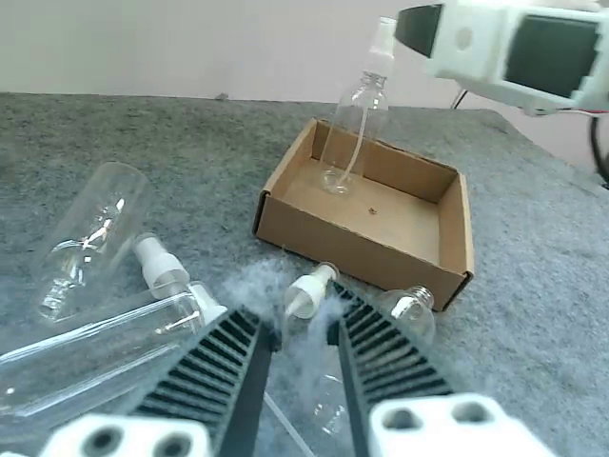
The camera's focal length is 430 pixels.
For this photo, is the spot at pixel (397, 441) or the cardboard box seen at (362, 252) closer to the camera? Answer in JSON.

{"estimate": "spot at pixel (397, 441)"}

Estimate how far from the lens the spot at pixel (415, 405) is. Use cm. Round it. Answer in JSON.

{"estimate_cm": 8}

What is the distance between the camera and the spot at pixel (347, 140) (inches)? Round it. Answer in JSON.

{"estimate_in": 15}

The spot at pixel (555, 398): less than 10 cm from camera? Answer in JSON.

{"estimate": false}

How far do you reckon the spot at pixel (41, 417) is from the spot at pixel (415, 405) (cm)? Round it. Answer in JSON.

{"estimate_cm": 19}

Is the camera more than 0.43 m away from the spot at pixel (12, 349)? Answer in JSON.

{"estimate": false}

